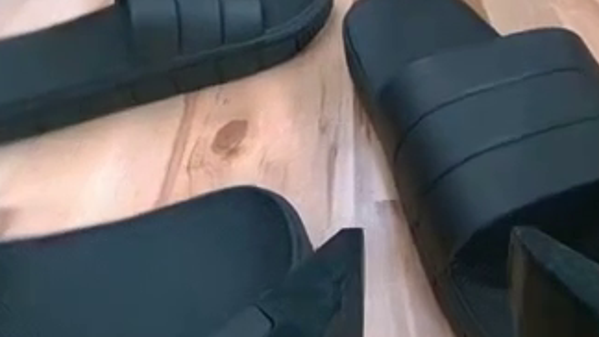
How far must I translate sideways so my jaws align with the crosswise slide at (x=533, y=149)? 3.9 centimetres right, approximately.
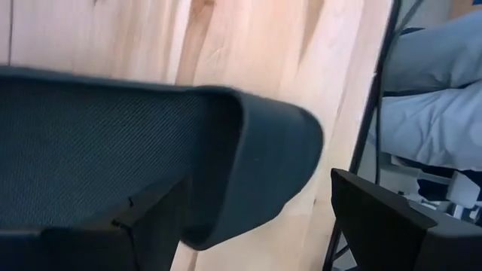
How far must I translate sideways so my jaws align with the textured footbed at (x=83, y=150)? 9.2 centimetres left, approximately.
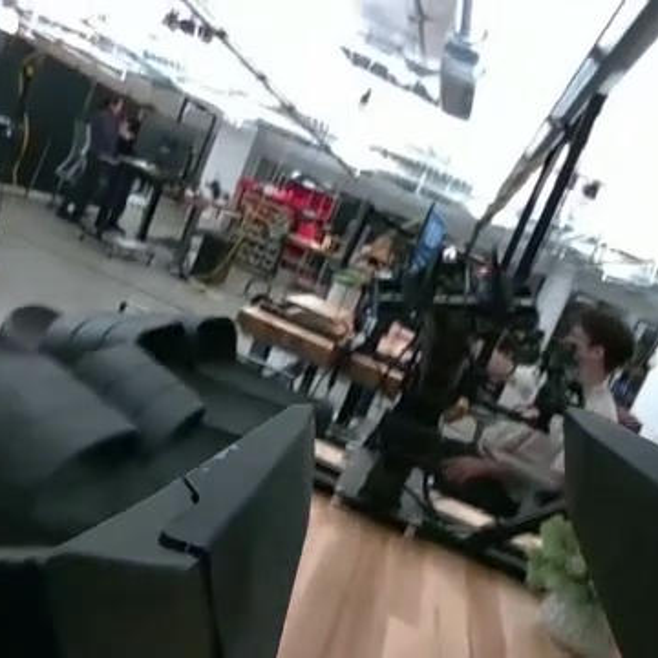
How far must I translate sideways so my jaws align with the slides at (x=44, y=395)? 17.5 centimetres left, approximately.
